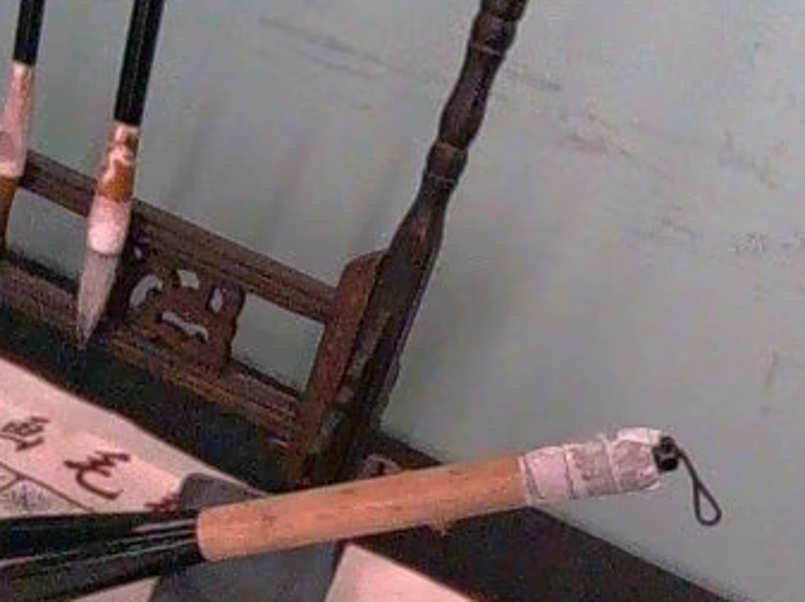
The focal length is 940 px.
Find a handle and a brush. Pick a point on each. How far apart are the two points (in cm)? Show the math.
Handle: at (617, 462), depth: about 21.5 cm
Brush: at (113, 187), depth: about 30.3 cm
Difference in the image plane: about 17.4 cm
Depth difference = 30.3 - 21.5 = 8.8 cm
Total distance = sqrt(difference in the image plane^2 + depth difference^2) = sqrt(17.4^2 + 8.8^2) = 19.5 cm
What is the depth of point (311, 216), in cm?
43.6
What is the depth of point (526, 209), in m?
0.407
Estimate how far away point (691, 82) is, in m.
0.371
